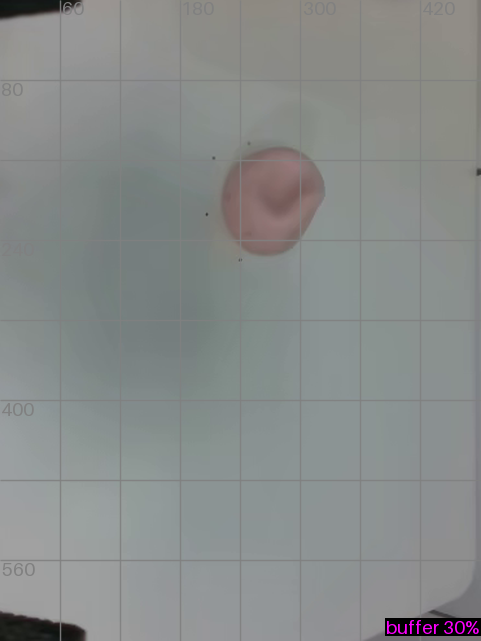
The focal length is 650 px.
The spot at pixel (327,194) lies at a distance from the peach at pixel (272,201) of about 75 mm.
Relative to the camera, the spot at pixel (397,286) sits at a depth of 582 mm.
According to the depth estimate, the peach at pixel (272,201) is 464 mm from the camera.
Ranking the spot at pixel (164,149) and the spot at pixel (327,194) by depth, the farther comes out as the spot at pixel (327,194).
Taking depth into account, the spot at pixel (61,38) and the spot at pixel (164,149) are 89 mm apart.
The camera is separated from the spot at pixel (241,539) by 464 mm.
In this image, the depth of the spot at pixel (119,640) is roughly 404 mm.
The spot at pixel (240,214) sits 461 mm from the camera.
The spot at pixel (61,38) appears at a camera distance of 378 mm.
